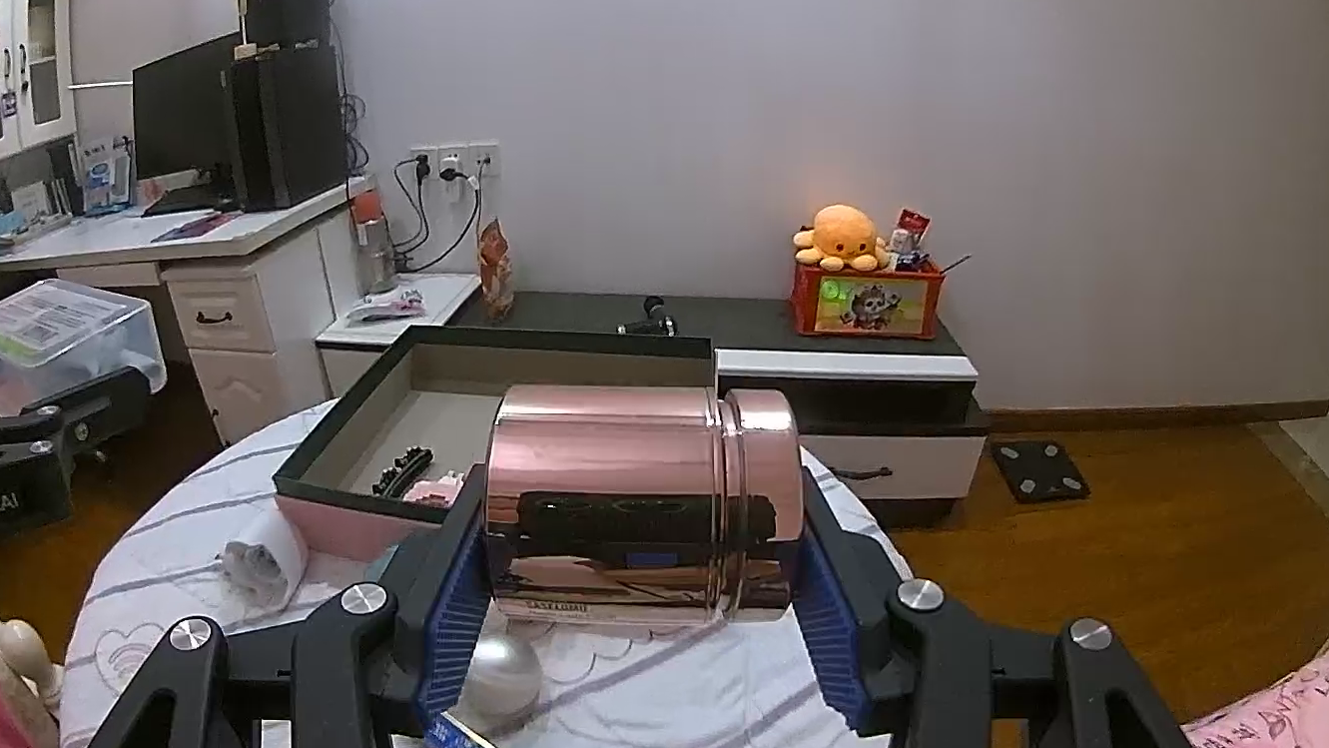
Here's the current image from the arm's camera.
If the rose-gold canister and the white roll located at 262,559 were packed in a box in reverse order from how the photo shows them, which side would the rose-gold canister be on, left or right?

Left.

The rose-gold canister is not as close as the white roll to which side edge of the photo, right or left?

Left.

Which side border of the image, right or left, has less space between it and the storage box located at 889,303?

Right.

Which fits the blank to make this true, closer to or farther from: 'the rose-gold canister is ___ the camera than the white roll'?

Closer to.

